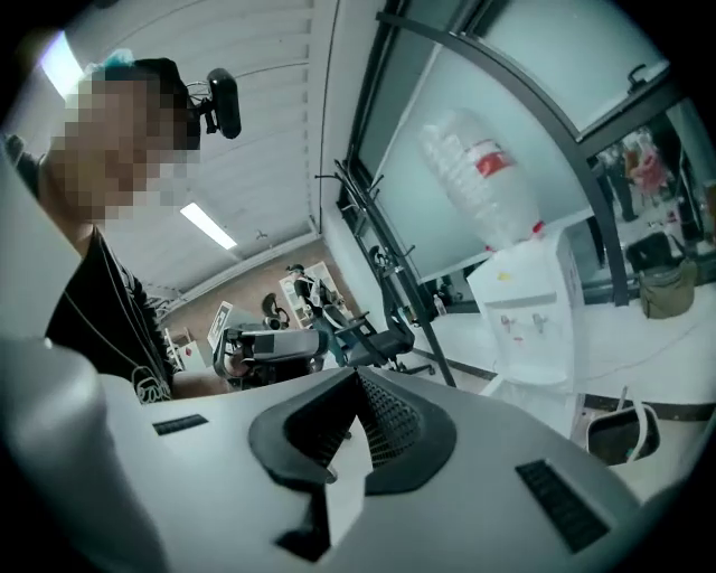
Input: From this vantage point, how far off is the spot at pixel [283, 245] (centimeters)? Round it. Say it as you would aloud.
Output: three hundred forty-two centimetres
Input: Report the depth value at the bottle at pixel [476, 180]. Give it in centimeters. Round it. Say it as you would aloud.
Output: thirty-eight centimetres
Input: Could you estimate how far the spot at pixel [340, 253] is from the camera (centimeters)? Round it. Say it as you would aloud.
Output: three hundred eighteen centimetres
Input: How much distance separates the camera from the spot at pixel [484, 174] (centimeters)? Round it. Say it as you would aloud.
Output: thirty-five centimetres
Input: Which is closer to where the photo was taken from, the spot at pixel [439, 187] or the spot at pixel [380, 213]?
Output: the spot at pixel [439, 187]
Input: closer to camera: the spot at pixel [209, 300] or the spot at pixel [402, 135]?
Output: the spot at pixel [402, 135]
